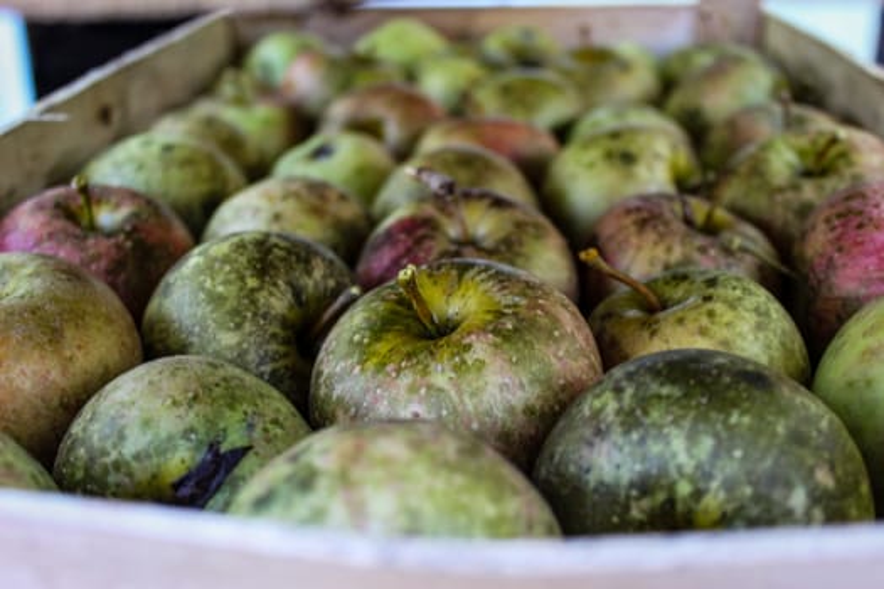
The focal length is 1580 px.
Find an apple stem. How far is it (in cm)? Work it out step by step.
Pixel: (620, 276)
Edges: (581, 251), (662, 307)
Size in pixels = sqrt((662 - 581)^2 + (307 - 251)^2) = 98 px
Physical size ≈ 2.8 cm
Distance = focal length * physical size / size in pixels = 1580 * 2.8 / 98 = 45.1 cm
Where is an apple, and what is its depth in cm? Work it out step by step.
Pixel: (699, 451)
Edges: (544, 448), (861, 458)
Size in pixels = sqrt((861 - 544)^2 + (458 - 448)^2) = 317 px
Physical size ≈ 7.5 cm
Distance = focal length * physical size / size in pixels = 1580 * 7.5 / 317 = 37.4 cm
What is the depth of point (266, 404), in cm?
41.1
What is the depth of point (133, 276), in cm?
51.4
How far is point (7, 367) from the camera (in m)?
0.428
